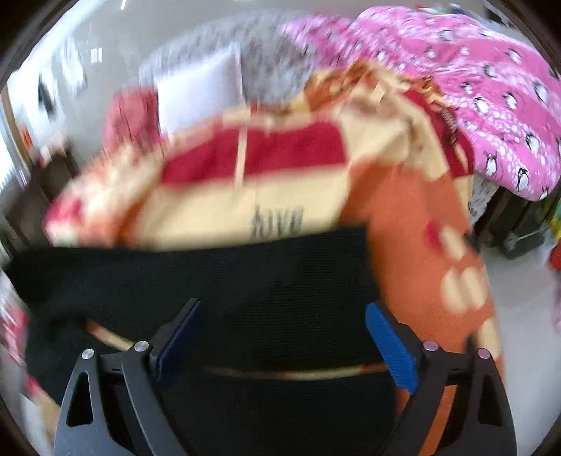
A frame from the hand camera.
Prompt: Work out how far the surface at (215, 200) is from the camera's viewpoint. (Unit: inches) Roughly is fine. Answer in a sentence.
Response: The z-distance from the camera to the surface at (215, 200) is 10 inches.

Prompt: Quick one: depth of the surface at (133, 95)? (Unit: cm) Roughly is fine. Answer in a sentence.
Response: Seen from the camera, the surface at (133, 95) lies at a depth of 62 centimetres.

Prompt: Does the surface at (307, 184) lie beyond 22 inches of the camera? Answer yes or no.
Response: no

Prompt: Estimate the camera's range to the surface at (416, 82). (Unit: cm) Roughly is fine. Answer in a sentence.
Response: The camera is separated from the surface at (416, 82) by 46 centimetres.

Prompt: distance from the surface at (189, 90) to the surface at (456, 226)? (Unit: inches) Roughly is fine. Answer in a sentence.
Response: The surface at (456, 226) lies at a distance from the surface at (189, 90) of about 34 inches.

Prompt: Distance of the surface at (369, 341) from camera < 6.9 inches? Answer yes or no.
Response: yes

